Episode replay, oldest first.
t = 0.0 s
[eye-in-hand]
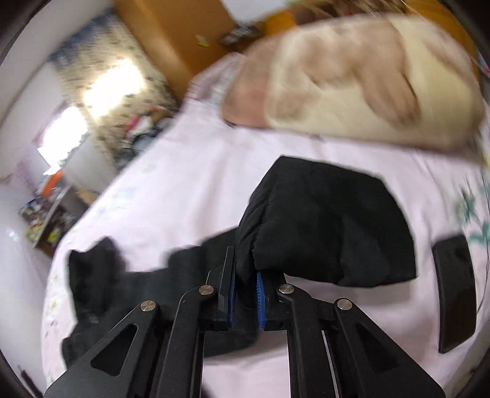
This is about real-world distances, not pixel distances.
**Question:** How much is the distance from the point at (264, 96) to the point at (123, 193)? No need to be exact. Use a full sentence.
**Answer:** The distance from the point at (264, 96) to the point at (123, 193) is 28 in.

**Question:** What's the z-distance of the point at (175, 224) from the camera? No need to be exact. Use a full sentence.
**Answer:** The point at (175, 224) appears at a camera distance of 16 in.

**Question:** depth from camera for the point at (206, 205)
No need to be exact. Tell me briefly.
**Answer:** The point at (206, 205) is at a depth of 15 in.

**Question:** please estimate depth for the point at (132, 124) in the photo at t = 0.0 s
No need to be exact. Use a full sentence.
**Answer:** The point at (132, 124) in the photo at t = 0.0 s appears at a camera distance of 54 in.

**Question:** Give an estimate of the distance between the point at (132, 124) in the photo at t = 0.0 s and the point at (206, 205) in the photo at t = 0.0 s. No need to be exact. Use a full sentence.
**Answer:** The vector from the point at (132, 124) in the photo at t = 0.0 s to the point at (206, 205) in the photo at t = 0.0 s has a length of 61 in.

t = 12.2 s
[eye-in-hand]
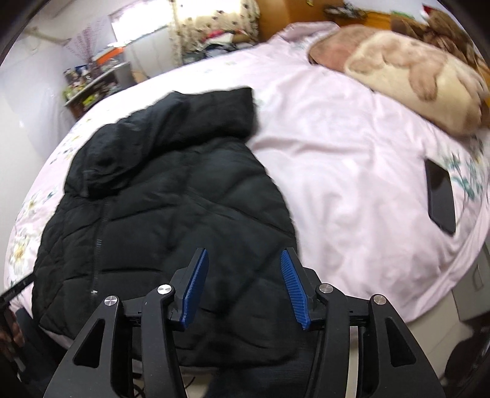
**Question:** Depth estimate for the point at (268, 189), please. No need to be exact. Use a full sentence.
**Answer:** From the lens, the point at (268, 189) is about 8 in away.

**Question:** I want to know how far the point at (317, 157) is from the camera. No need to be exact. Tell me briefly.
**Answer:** The point at (317, 157) sits 11 in from the camera.

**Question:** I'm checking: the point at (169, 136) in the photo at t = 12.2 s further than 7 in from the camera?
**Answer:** Yes

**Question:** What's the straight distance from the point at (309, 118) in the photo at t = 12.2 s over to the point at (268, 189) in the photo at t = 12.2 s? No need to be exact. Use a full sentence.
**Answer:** The Euclidean distance from the point at (309, 118) in the photo at t = 12.2 s to the point at (268, 189) in the photo at t = 12.2 s measures 9 in.

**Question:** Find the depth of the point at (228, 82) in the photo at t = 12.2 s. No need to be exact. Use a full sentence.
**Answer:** The point at (228, 82) in the photo at t = 12.2 s lies at roughly 21 in from the camera.

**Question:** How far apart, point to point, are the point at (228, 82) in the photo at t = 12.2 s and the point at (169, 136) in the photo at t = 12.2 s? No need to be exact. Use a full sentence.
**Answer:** A straight line from the point at (228, 82) in the photo at t = 12.2 s to the point at (169, 136) in the photo at t = 12.2 s would be 15 in long.

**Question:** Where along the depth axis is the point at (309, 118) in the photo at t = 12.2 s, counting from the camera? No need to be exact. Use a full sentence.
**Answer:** Measured from the camera, the point at (309, 118) in the photo at t = 12.2 s is 13 in away.

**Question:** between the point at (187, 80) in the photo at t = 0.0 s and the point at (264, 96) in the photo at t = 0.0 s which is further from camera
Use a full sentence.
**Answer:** Between the point at (187, 80) in the photo at t = 0.0 s and the point at (264, 96) in the photo at t = 0.0 s, the object deeper in the scene is the point at (187, 80) in the photo at t = 0.0 s.

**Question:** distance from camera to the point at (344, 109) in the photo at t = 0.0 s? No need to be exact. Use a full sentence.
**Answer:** The camera sees the point at (344, 109) in the photo at t = 0.0 s at a depth of 11 in.

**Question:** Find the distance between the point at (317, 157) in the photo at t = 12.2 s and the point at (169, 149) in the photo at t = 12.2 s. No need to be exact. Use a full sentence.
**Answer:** The distance of the point at (317, 157) in the photo at t = 12.2 s from the point at (169, 149) in the photo at t = 12.2 s is about 10 in.

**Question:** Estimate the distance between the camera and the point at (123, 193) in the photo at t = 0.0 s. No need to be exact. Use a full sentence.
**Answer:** The z-distance from the camera to the point at (123, 193) in the photo at t = 0.0 s is 29 in.

